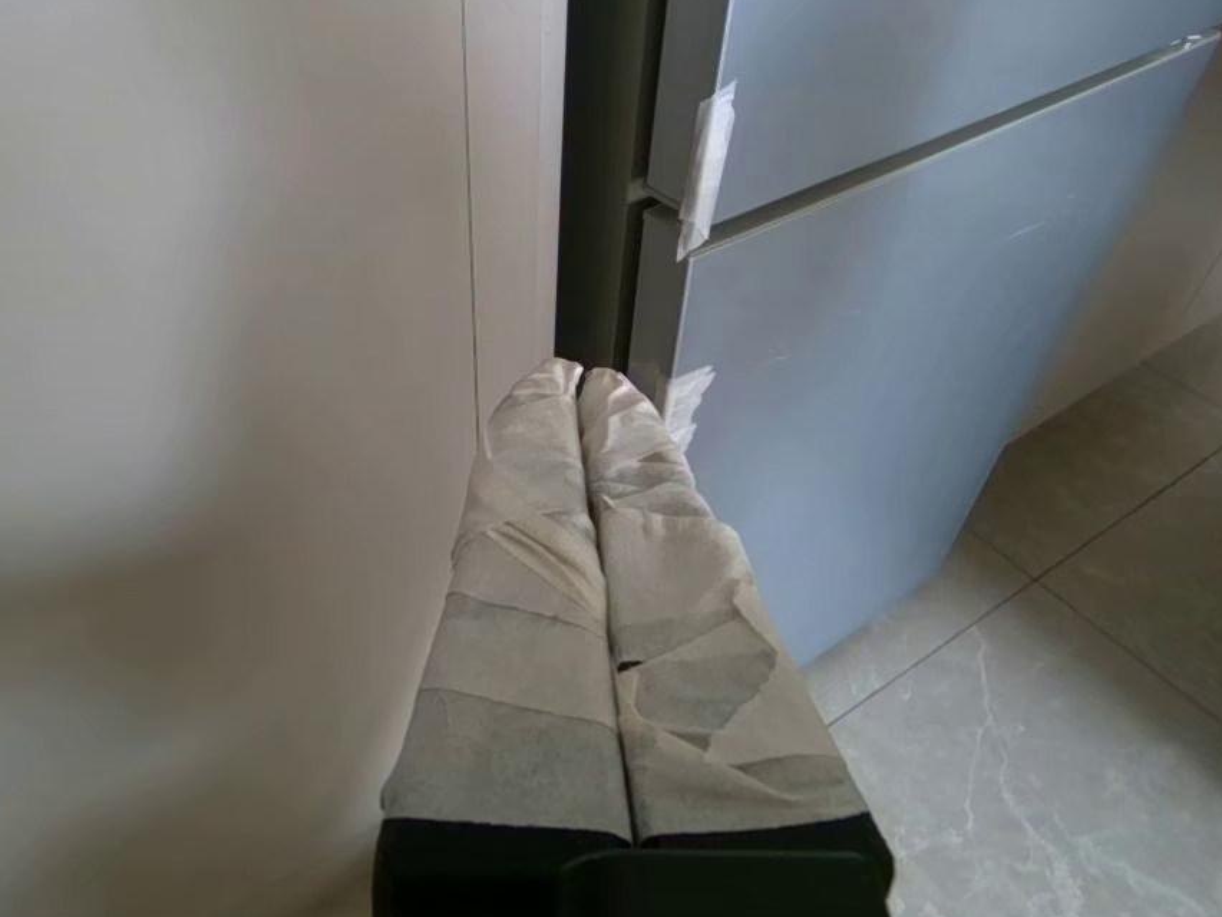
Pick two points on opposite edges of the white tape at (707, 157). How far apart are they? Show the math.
True size ≈ 9.7 cm
Opposite edges: (690, 252), (720, 90)
Size in the image = √((720 − 690)² + (252 − 90)²) = 165 px
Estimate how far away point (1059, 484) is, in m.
1.43
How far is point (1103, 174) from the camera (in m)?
0.81
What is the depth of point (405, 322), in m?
0.60
